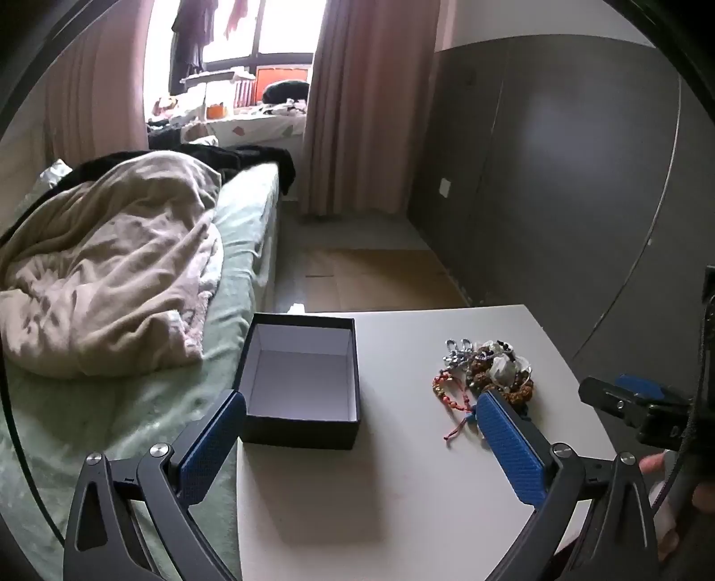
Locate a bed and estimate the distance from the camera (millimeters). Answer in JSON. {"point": [134, 277], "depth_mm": 291}
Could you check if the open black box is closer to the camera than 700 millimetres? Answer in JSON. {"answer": true}
